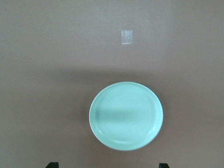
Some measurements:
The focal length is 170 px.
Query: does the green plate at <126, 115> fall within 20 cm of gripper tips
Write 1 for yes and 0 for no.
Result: 0
